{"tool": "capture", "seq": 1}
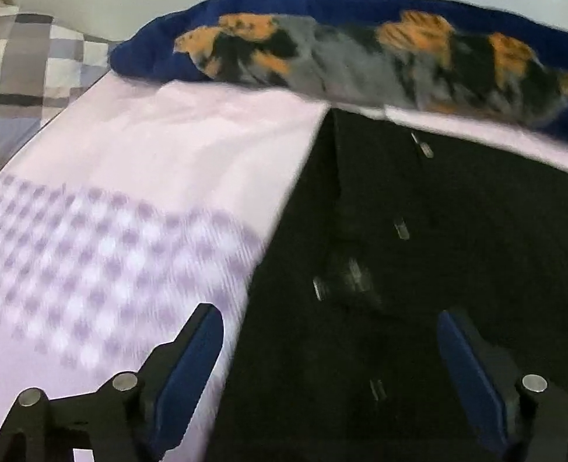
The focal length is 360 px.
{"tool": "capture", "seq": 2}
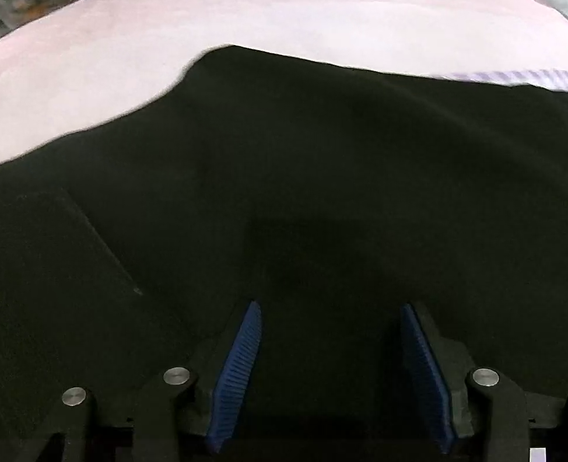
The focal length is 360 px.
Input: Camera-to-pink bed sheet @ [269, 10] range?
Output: 10.3 in
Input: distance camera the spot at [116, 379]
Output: 4.4 in
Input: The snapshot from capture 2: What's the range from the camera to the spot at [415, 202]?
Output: 6.6 in
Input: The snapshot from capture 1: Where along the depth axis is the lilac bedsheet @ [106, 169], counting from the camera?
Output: 11.7 in
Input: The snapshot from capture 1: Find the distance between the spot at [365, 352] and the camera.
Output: 7.8 in
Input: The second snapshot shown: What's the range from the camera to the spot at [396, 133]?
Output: 7.3 in
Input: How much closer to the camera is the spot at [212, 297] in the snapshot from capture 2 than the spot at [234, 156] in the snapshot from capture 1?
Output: 6.6 in
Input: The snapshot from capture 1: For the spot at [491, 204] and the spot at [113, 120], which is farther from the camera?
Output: The spot at [113, 120]
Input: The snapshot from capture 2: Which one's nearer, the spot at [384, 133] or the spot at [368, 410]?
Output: The spot at [368, 410]
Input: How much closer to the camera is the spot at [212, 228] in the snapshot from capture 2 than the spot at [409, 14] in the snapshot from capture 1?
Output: 5.6 in
